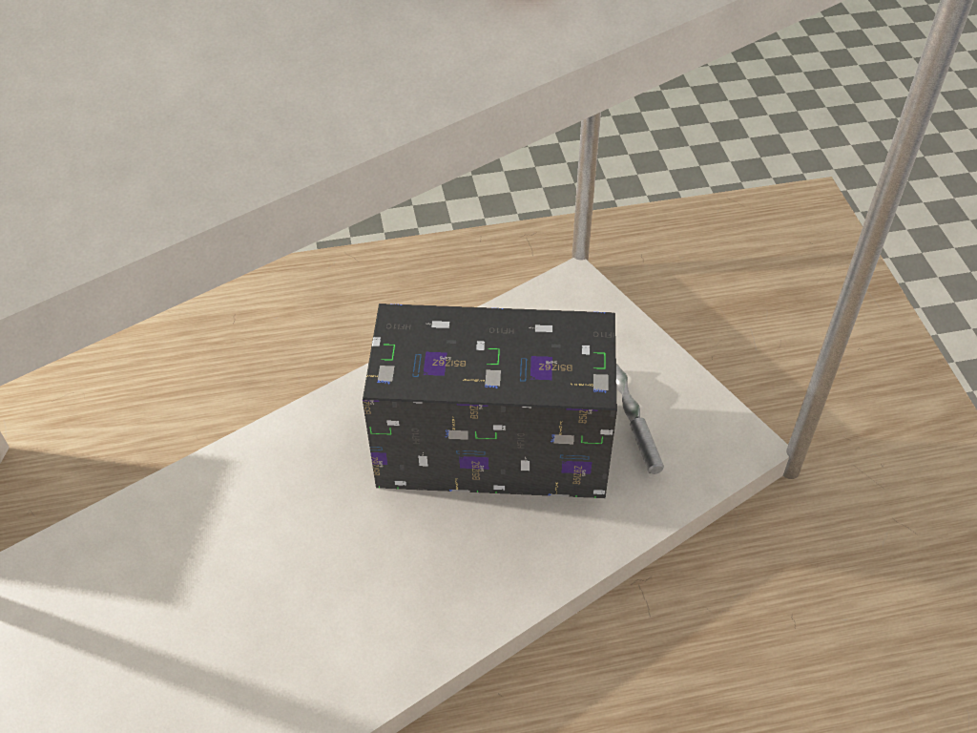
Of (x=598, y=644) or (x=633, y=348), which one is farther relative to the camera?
(x=633, y=348)

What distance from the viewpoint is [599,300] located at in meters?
0.66

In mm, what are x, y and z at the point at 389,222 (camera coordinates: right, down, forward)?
(-175, -254, 1930)

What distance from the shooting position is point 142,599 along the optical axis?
0.53 m

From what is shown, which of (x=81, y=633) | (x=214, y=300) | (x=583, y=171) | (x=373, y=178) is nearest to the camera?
(x=373, y=178)

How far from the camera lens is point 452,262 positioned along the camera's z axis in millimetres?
708

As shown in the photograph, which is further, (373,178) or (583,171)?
(583,171)

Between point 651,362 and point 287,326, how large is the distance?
224 millimetres

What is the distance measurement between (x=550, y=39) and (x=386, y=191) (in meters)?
0.07

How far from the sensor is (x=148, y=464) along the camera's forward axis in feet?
1.99

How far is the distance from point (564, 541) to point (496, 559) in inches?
1.41

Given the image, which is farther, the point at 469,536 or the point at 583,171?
the point at 583,171

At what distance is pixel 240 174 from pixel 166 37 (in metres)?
0.07

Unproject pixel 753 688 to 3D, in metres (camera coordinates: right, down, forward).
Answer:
(0.126, 0.154, 0.520)

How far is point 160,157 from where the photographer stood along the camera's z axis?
0.27 m

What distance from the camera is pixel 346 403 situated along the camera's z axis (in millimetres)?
611

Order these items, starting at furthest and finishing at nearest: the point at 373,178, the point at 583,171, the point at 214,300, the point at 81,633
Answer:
1. the point at 214,300
2. the point at 583,171
3. the point at 81,633
4. the point at 373,178

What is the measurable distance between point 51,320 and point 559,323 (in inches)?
13.16

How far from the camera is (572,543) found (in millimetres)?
552

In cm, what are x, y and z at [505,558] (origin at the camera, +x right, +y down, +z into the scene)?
(0.8, 9.6, 54.6)

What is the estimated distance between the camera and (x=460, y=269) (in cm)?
70.4

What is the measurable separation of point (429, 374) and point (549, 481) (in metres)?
0.09

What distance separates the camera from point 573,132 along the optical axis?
82.36 inches
